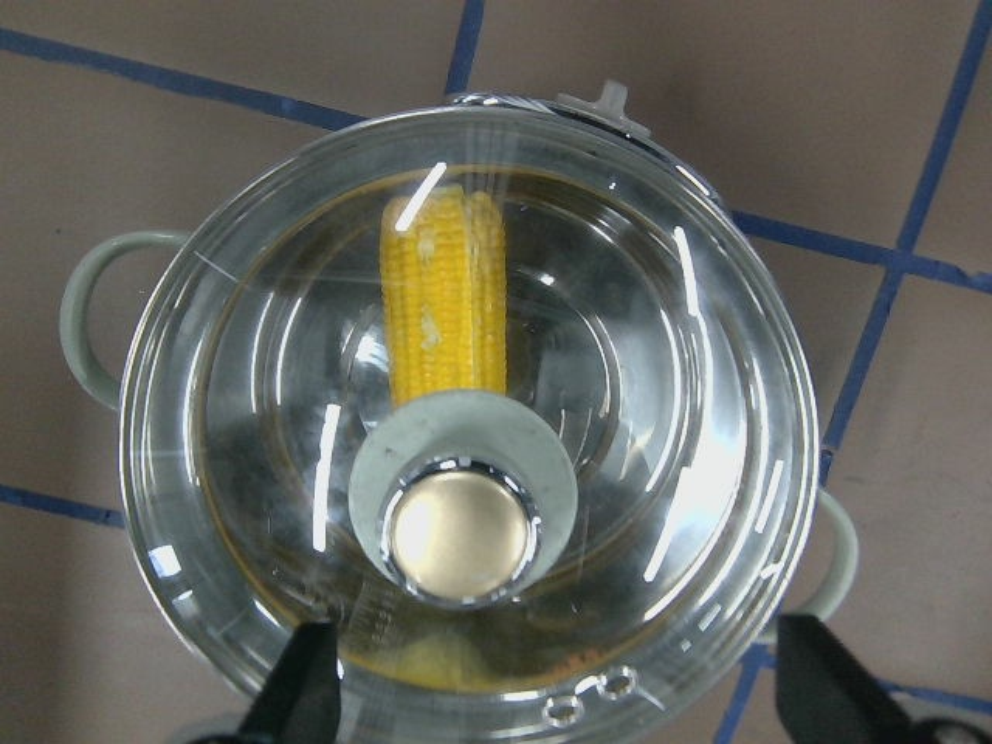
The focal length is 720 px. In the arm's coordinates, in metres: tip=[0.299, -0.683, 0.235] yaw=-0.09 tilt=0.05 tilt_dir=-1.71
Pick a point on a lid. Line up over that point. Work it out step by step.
Lid: at (560, 543)
Going straight down, the gripper lands at: (542, 559)
Error right in the image ≈ 0.006 m
Error up in the image ≈ -0.004 m
Image right, in the arm's axes = (cos(yaw), sin(yaw)) = (cos(-0.09), sin(-0.09)) = (0.996, -0.090)
Image up, in the arm's axes = (-sin(yaw), cos(yaw)) = (0.090, 0.996)
Move = error right × image right + error up × image up = 0.006 × (0.996, -0.090) + (-0.004) × (0.090, 0.996) = (0.006, -0.005) m
Goal = tip + move = (0.299, -0.683) + (0.006, -0.005) = (0.305, -0.688) m
Length of the move = √(0.006² + (-0.005)²) = 0.008 m
Lined up before the move (within 0.02 m)? 0.008 < 0.02, so yes
